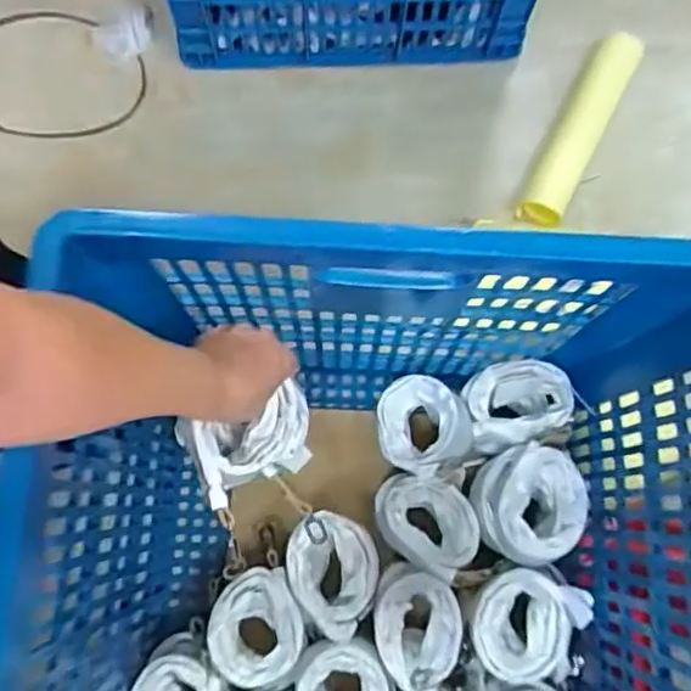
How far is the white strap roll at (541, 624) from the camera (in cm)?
66.6
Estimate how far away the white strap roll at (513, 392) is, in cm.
74.5
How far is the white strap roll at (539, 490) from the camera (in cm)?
68.3
